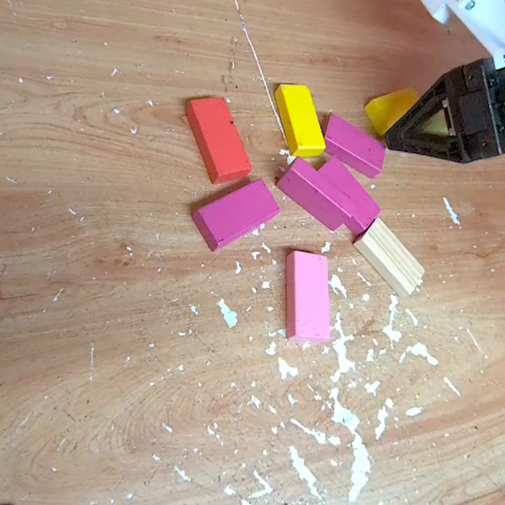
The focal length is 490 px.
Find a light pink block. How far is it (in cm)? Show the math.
Location: (307, 267)
Endpoints: (308, 252), (308, 340)
Span in pixels = 340 − 252 = 88 px
Physical span ≈ 6.1 cm
Depth = focal length × physical span / span in pixels = 490 × 6.1 / 88 = 34.0 cm
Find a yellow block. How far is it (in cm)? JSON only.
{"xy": [292, 97], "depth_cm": 40.8}
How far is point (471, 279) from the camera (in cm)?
44.9
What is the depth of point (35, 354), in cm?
28.0
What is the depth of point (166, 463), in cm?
29.1
